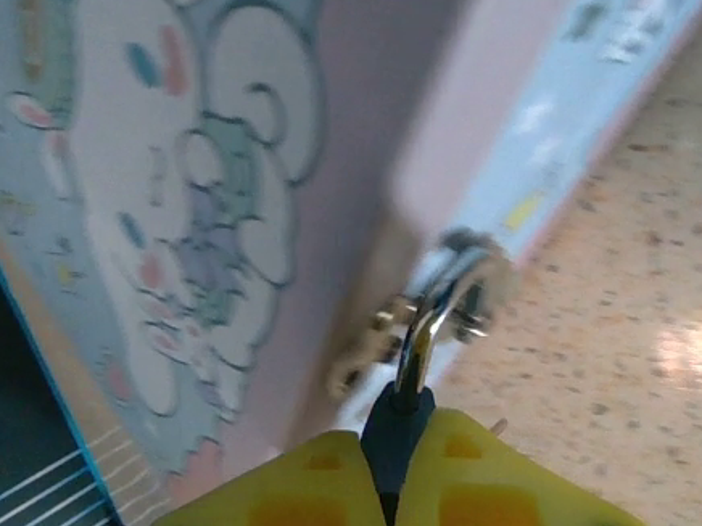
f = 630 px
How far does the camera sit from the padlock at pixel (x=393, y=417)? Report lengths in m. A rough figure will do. 0.09
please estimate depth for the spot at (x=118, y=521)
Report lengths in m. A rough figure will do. 0.63
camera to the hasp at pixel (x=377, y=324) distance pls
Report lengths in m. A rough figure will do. 0.09
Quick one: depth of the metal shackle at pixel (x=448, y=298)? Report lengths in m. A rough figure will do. 0.10
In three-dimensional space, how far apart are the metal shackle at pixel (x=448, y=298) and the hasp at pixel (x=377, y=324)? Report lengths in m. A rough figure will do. 0.01
